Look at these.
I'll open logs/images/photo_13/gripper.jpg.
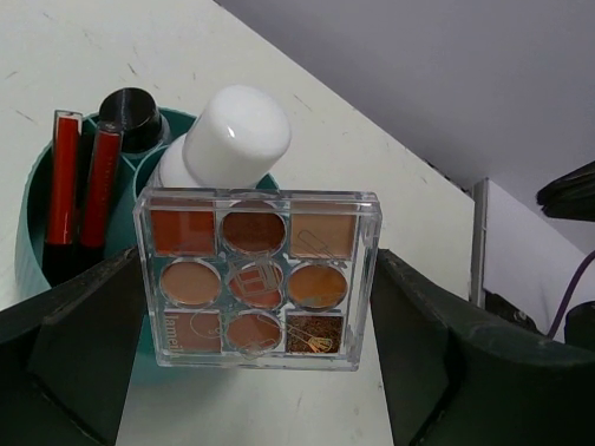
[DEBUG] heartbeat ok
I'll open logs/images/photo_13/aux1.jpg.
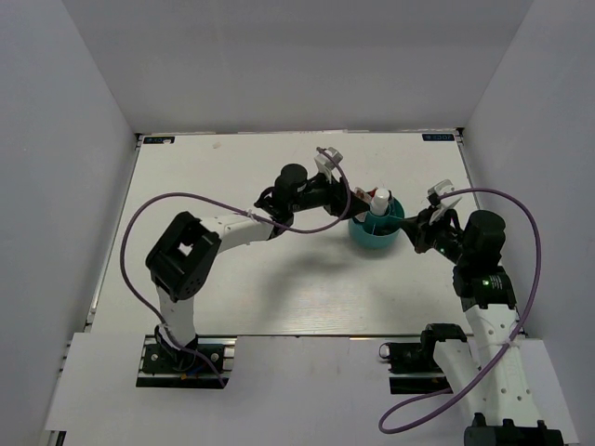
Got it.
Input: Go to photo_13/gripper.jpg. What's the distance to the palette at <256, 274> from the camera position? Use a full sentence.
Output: From the lens, the palette at <256, 274> is about 14.1 cm away.
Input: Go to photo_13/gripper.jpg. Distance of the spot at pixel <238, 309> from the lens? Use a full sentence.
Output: The camera is separated from the spot at pixel <238, 309> by 14.7 cm.
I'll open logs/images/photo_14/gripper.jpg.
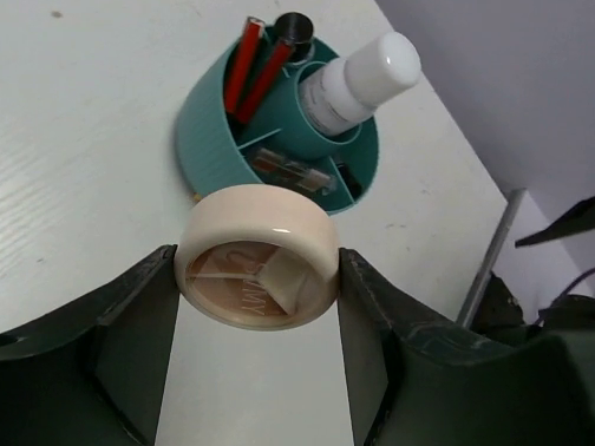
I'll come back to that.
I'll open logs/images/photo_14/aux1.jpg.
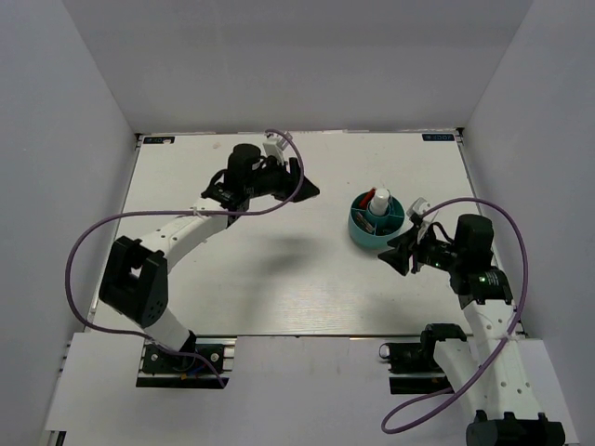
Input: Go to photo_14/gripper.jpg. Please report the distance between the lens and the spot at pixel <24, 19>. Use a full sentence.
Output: The image puts the spot at pixel <24, 19> at a depth of 31.8 cm.
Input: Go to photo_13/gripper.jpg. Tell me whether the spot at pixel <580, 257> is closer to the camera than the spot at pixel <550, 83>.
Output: No
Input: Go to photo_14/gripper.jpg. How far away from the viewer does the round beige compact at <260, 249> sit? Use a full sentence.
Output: Along the camera's viewing axis, the round beige compact at <260, 249> is 13.4 cm out.
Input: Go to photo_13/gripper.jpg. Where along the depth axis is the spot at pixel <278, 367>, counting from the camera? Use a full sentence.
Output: The spot at pixel <278, 367> has a depth from the camera of 16.1 cm.
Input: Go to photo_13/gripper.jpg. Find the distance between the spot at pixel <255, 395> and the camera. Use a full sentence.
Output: The spot at pixel <255, 395> appears at a camera distance of 32.4 cm.
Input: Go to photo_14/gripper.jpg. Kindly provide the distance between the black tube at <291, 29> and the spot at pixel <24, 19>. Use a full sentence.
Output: The real-world distance between the black tube at <291, 29> and the spot at pixel <24, 19> is approximately 19.4 cm.
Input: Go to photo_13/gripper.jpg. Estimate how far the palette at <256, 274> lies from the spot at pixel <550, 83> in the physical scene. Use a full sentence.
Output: distance from the spot at pixel <550, 83> to the palette at <256, 274> is roughly 52.0 cm
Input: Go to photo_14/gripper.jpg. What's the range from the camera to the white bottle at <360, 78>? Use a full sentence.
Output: Seen from the camera, the white bottle at <360, 78> lies at a depth of 27.3 cm.
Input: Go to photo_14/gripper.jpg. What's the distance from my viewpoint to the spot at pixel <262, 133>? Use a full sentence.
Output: As far as I can tell, the spot at pixel <262, 133> is 32.8 cm from the camera.
